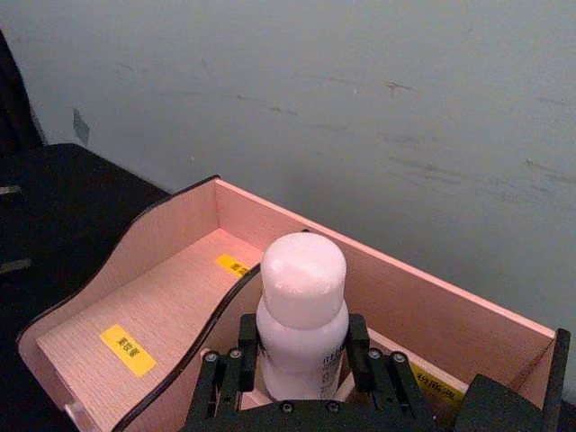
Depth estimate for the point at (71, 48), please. 56.6 cm
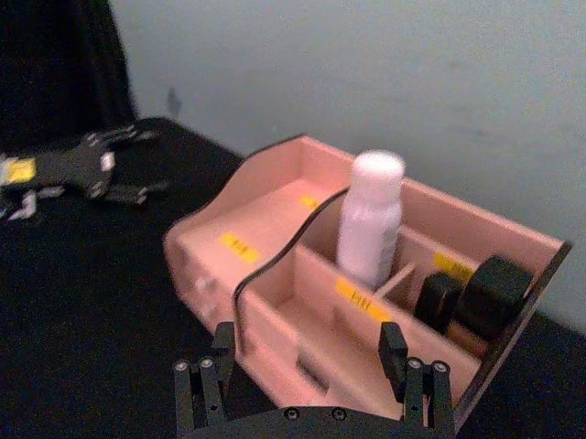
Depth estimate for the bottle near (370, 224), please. 25.2 cm
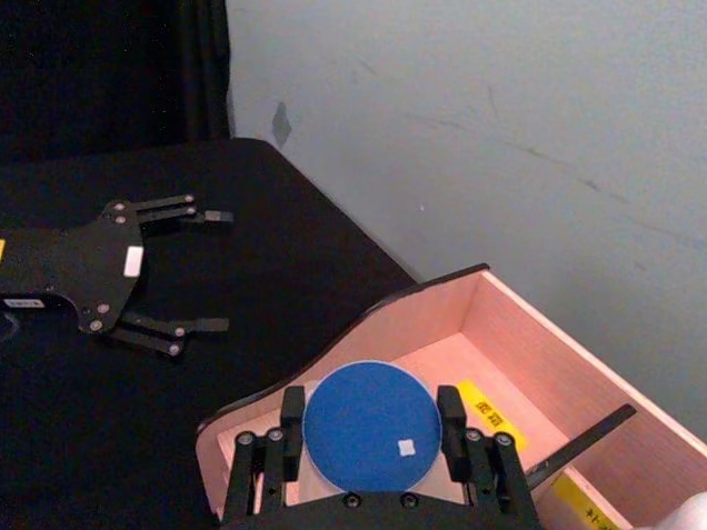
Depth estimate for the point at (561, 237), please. 32.5 cm
